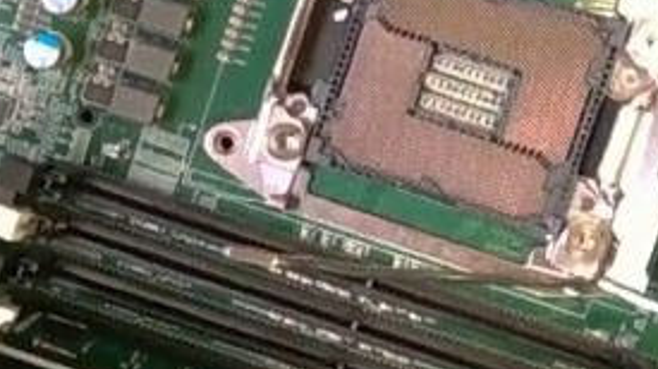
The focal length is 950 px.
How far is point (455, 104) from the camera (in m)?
0.213
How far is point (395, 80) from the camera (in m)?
0.212
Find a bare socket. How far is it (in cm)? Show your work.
Position in the image: (460, 85)
Edges: (350, 54), (590, 129)
Size in pixels = √((590 - 350)² + (129 - 54)²) = 251 px
Real size ≈ 5.6 cm
Depth = focal length × real size / size in pixels = 950 × 5.6 / 251 = 21.2 cm
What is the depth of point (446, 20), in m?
0.211
